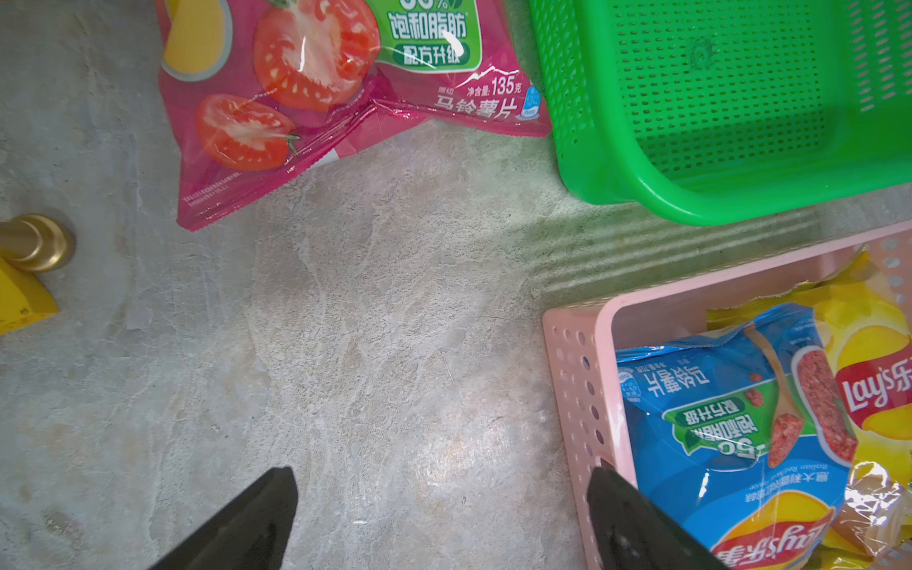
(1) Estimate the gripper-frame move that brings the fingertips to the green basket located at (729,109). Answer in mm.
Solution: Go 255 millimeters to the right, 99 millimeters up and 261 millimeters forward.
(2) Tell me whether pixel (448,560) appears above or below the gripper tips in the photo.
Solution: In the photo, pixel (448,560) is below the gripper tips.
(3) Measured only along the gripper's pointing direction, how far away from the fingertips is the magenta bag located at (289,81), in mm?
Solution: 98 millimeters ahead.
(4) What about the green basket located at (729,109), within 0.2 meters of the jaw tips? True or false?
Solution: False
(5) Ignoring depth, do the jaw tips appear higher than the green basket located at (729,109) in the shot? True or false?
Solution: False.
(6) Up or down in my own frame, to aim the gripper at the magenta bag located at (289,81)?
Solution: For pointing at the magenta bag located at (289,81), the required vertical shift in gripper coordinates is up.
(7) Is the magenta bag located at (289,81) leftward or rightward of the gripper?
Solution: Easy: left.
